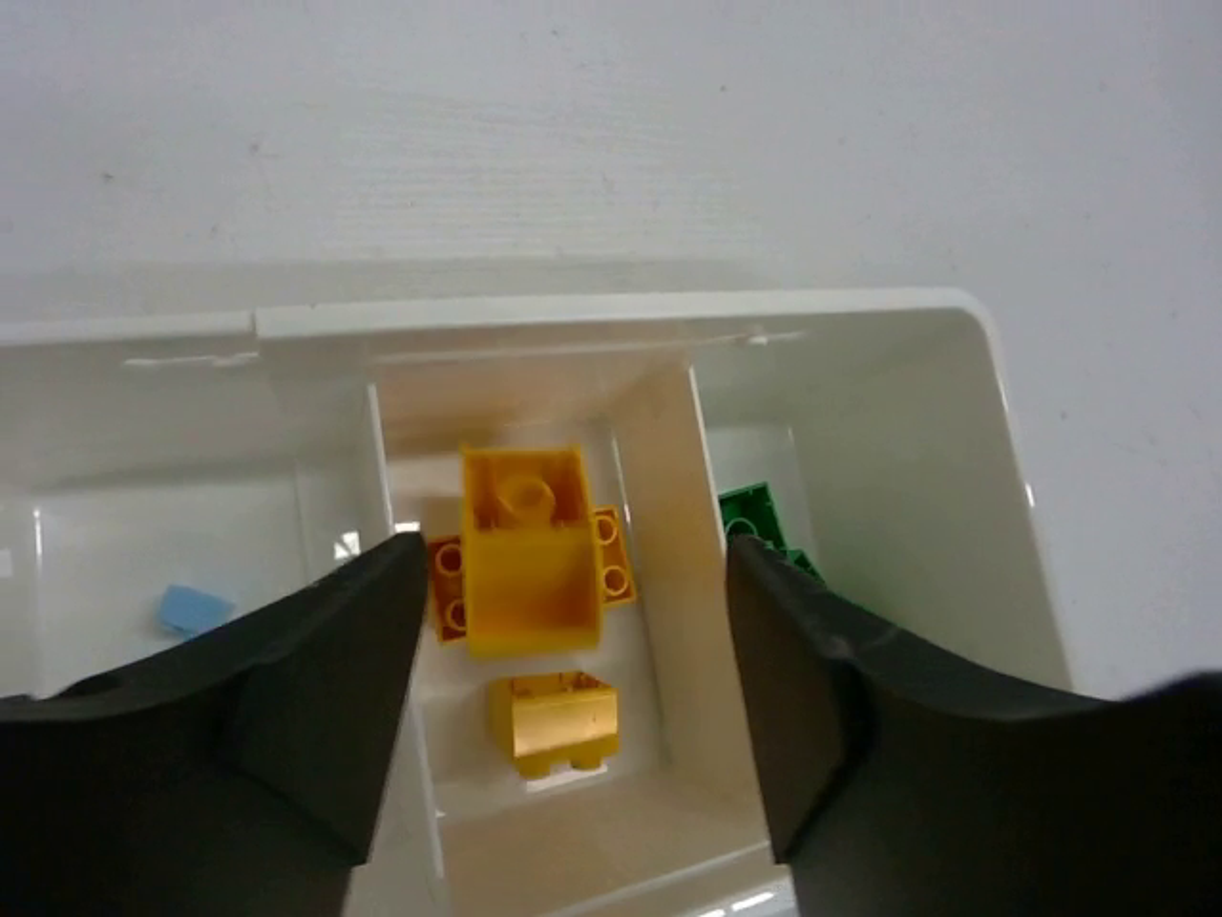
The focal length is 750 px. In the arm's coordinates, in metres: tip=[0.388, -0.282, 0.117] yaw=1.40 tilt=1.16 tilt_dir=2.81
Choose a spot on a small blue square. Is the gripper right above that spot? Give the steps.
Small blue square: pixel (188, 610)
Spot straight below the gripper: (518, 580)
Gap right in the picture ≈ -0.085 m
Gap up in the picture ≈ -0.008 m
Picture right, in the arm's axes = (cos(yaw), sin(yaw)) = (cos(1.40), sin(1.40)) = (0.170, 0.985)
Picture up, in the arm's axes = (-sin(yaw), cos(yaw)) = (-0.985, 0.170)
Move = gap right × picture right + gap up × picture up = -0.085 × (0.170, 0.985) + (-0.008) × (-0.985, 0.170) = (-0.007, -0.085) m
Target = tip + move = (0.388, -0.282) + (-0.007, -0.085) = (0.381, -0.367) m
Length of the move = √((-0.007)² + (-0.085)²) = 0.085 m
Lined up (within 0.02 m)? 0.085 ≥ 0.02, so no
